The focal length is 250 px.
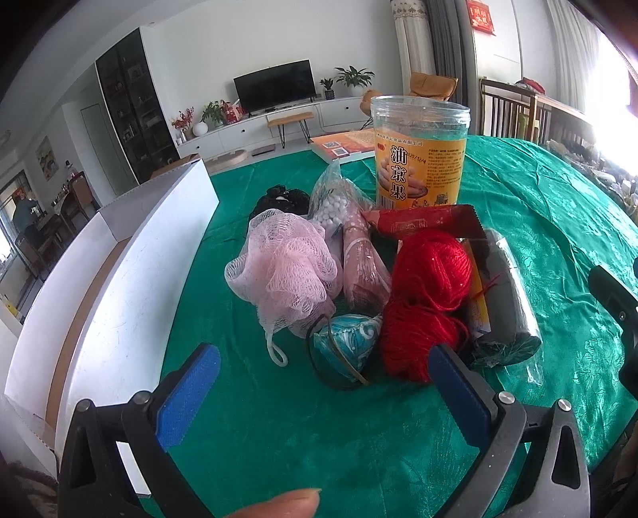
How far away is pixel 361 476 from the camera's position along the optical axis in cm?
12.7

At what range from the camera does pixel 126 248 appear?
7.89 inches

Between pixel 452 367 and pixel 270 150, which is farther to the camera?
pixel 270 150

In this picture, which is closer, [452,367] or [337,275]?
[452,367]

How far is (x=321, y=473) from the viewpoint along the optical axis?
13.3 cm

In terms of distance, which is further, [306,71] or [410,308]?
[306,71]

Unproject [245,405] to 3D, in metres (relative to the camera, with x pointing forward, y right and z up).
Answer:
(0.180, -0.065, -0.111)

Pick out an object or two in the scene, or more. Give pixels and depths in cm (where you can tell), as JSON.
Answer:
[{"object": "teal patterned pouch", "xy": [347, 346], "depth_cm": 16.2}, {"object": "green tablecloth", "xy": [279, 418], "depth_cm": 16.8}, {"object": "pink mesh bath pouf", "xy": [282, 271]}, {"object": "book", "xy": [343, 145], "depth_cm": 50.6}, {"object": "pink roll", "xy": [363, 259], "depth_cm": 22.3}, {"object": "tall clear snack jar", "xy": [419, 155]}]

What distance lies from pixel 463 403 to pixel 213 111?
3257 millimetres

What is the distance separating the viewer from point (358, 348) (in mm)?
163

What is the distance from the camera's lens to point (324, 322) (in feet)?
0.61

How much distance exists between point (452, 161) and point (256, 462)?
33.9 centimetres

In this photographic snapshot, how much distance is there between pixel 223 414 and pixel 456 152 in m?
0.34

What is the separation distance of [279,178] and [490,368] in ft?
1.59

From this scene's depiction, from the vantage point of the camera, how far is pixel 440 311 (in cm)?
15.3

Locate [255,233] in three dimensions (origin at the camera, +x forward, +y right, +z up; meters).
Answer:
(0.192, -0.054, 0.033)

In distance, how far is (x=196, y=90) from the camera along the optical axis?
6.635 ft

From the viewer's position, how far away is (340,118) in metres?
2.44
